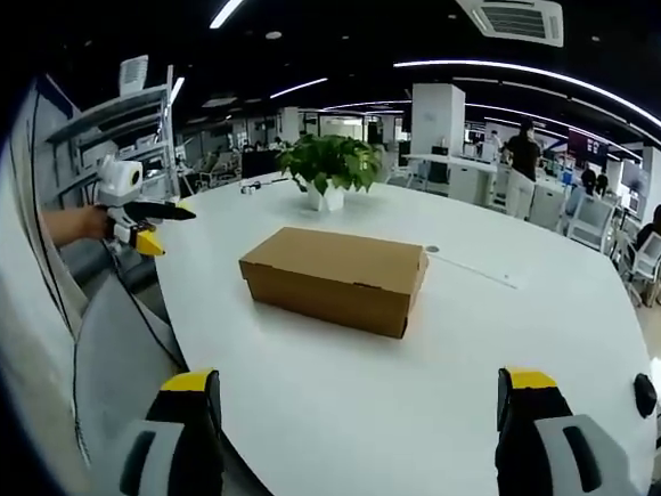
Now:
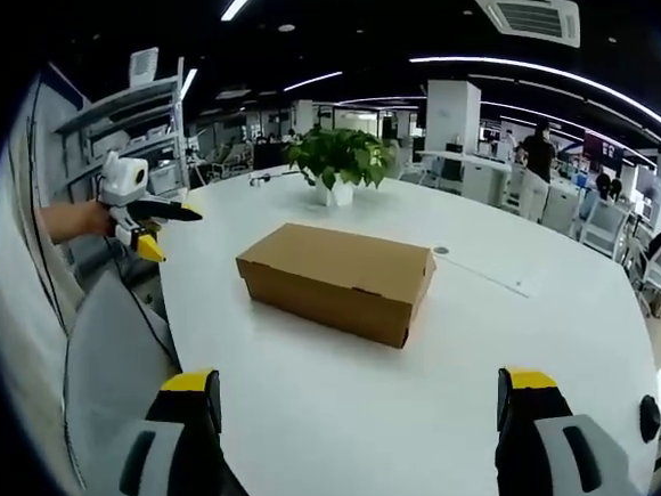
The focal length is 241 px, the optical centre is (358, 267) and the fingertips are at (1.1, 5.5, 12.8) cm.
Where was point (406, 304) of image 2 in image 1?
[405, 294]
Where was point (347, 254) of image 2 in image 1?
[345, 254]
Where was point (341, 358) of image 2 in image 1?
[342, 352]
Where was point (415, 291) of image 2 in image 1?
[412, 283]
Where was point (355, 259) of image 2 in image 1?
[353, 257]
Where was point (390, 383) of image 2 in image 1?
[390, 374]
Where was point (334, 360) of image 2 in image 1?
[336, 354]
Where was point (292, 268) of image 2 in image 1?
[294, 267]
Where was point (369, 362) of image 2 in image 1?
[370, 353]
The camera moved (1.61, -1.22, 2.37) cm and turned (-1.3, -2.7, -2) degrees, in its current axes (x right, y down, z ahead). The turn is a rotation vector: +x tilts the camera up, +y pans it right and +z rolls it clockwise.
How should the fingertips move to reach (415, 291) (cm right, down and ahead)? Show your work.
Same point in image 1: (412, 283)
Lens distortion: small
Corrected for the turn = (412, 283) rotated by (1.3, 2.7, 2) degrees = (423, 280)
Disparity in y = 280 - 291 = -11 px
Pixels from centre = 280 - 267 = 13 px
Depth = (focal length * move down - pixels from centre * move ahead) / disparity = (241 * (-1.22) - 13 * 2.37) / (-11) = (-294.02 - 30.81) / (-11) = -324.83 / (-11) = 29.5 cm
Right of the camera: about 7.2 cm
Down from the camera: about 3.0 cm
Offset = (right, down, depth) - fingertips = (7.2, 3.0, 29.5) - (1.1, 5.5, 12.8) = (6.1, -2.5, 16.7) cm
Between the fingers? no
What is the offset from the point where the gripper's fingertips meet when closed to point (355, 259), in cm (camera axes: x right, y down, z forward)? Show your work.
Same point in image 1: (353, 257)
Lens distortion: small
Corrected for the turn = (353, 257) rotated by (1.3, 2.7, 2) degrees = (365, 252)
Disparity in x = 365 - 355 = 10 px
Pixels from centre = 365 - 358 = 7 px
Depth = (focal length * move right - pixels from centre * move ahead) / disparity = (241 * 1.61 - 7 * 2.37) / 10 = (388.01 - 16.59) / 10 = 371.42 / 10 = 37.1 cm
Right of the camera = (x - centre x) * depth / focal length = (355 - 358) * 37.1 / 241 = -0.5 cm
Down from the camera = (y - centre y) * depth / focal length = (259 - 267) * 37.1 / 241 = -1.2 cm
Offset = (right, down, depth) - fingertips = (-0.5, -1.2, 37.1) - (1.1, 5.5, 12.8) = (-1.6, -6.7, 24.3) cm
Between the fingers? no
